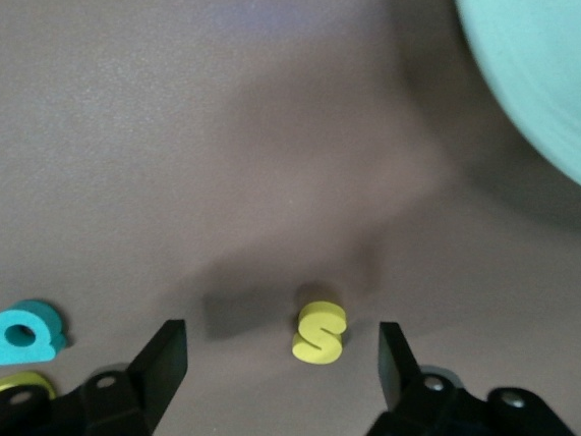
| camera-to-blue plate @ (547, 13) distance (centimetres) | 13 |
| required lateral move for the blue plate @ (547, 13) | right |
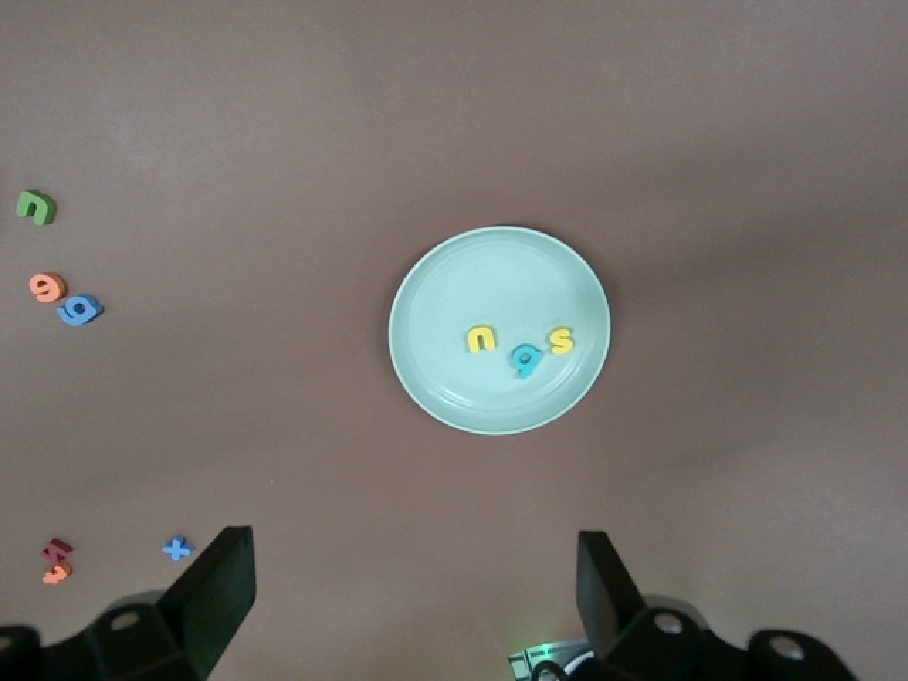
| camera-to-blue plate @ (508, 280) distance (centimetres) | 49 |
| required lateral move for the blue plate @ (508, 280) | right |
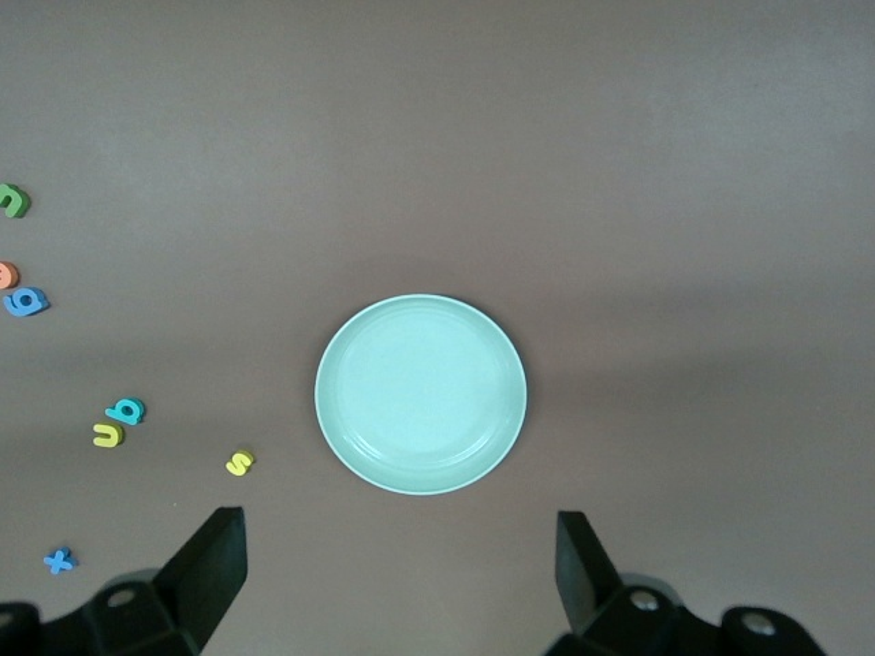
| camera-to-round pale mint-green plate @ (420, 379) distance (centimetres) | 51 |
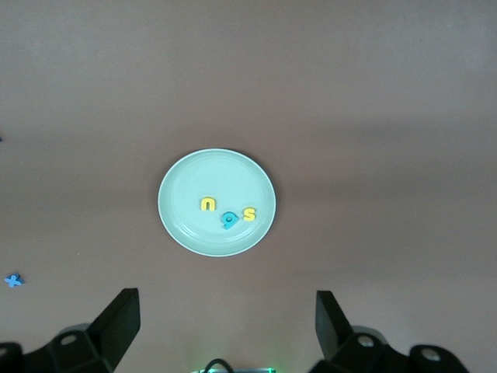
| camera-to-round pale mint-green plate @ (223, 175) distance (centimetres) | 51 |
